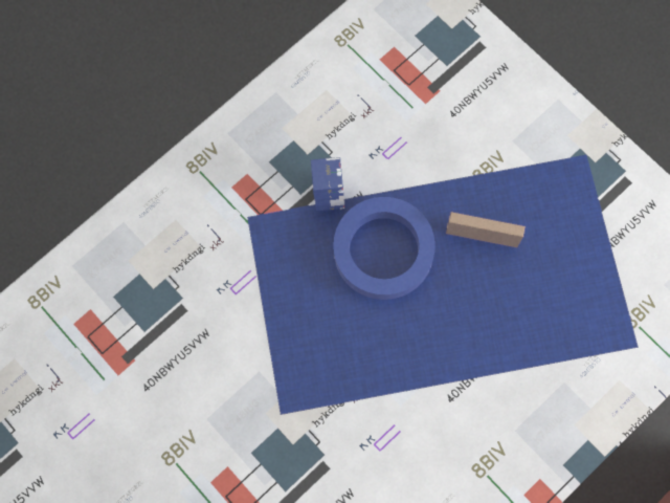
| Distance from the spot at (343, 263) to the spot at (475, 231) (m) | 0.147 metres |
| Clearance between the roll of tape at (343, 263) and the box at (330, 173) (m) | 0.011 metres |
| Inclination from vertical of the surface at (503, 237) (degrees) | 1° |
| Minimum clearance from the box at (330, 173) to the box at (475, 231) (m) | 0.116 metres |
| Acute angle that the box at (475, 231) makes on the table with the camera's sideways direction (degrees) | 12° |
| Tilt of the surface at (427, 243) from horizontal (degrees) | 0° |
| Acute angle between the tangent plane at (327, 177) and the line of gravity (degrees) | 90° |
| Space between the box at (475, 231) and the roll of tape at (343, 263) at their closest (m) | 0.017 metres |
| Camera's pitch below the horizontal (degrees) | 74° |
